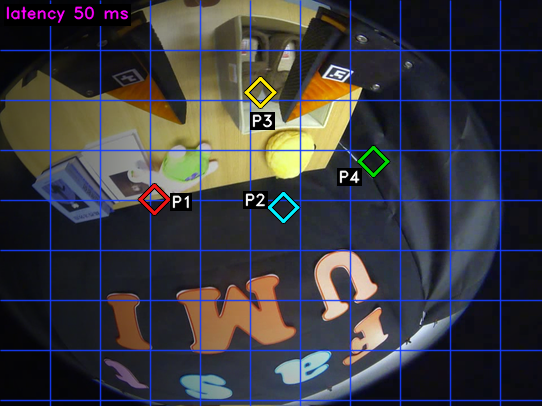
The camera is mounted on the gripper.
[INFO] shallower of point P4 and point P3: point P3
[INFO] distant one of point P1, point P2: point P2
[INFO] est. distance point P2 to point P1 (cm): 52.9
